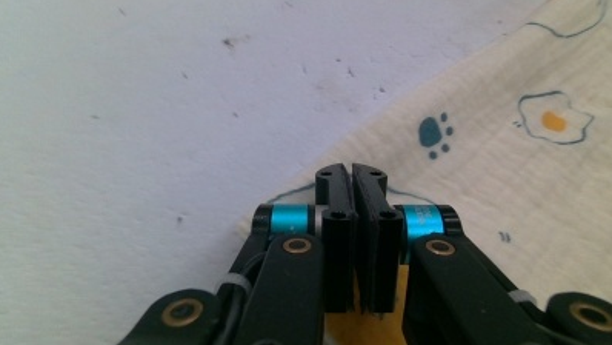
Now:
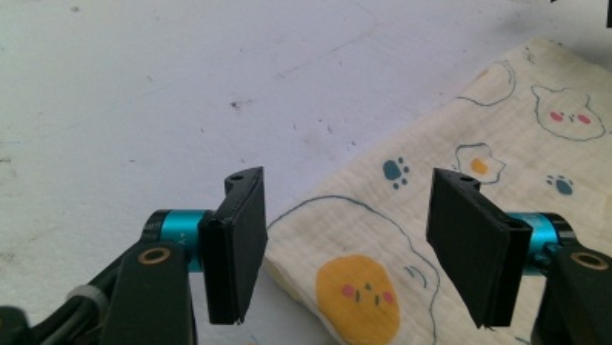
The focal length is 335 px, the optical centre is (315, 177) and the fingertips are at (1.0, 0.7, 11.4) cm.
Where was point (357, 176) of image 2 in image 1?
[383, 142]
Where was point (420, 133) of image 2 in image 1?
[474, 76]
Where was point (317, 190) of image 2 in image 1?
[332, 157]
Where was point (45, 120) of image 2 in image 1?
out of view
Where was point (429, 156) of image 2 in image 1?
[483, 111]
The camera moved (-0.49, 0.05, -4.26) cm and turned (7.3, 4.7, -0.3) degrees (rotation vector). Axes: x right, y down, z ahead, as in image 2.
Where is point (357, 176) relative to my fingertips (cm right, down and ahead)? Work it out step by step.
In image 1: (383, 142)
Lens distortion: small
With the camera's turn undone = (383, 142) rotated by (-7.3, -4.7, 0.3) degrees = (355, 185)
Disparity in y = 185 - 176 = 9 px, too small to triangulate
Estimated depth ≈ 16.1 cm
Right of the camera = (x - centre x) · depth / focal length = (357 - 315) · 16.1 / 335 = 2.0 cm
Down from the camera = (y - centre y) · depth / focal length = (176 - 177) · 16.1 / 335 = 0.0 cm
Offset = (right, down, depth) - fingertips = (2.0, 0.0, 16.1) - (1.0, 0.7, 11.4) = (1.0, -0.7, 4.7) cm
Is that point where the fingertips would close? no
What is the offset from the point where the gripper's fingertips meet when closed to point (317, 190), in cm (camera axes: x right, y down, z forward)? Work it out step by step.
In image 1: (332, 157)
Lens distortion: small
With the camera's turn undone = (332, 157) rotated by (-7.3, -4.7, 0.3) degrees = (304, 200)
Disparity in x = 304 - 317 = -13 px
Pixels from centre = 304 - 315 = -11 px
Depth = (focal length · move right - pixels from centre · move ahead) / disparity = (335 · (-0.49) - (-11) · (-4.26)) / (-13) = (-164.15 - 46.86) / (-13) = -211.01 / (-13) = 16.2 cm
Right of the camera = (x - centre x) · depth / focal length = (317 - 315) · 16.2 / 335 = 0.1 cm
Down from the camera = (y - centre y) · depth / focal length = (190 - 177) · 16.2 / 335 = 0.6 cm
Offset = (right, down, depth) - fingertips = (0.1, 0.6, 16.2) - (1.0, 0.7, 11.4) = (-0.9, -0.1, 4.8) cm
Is that point where the fingertips would close? no
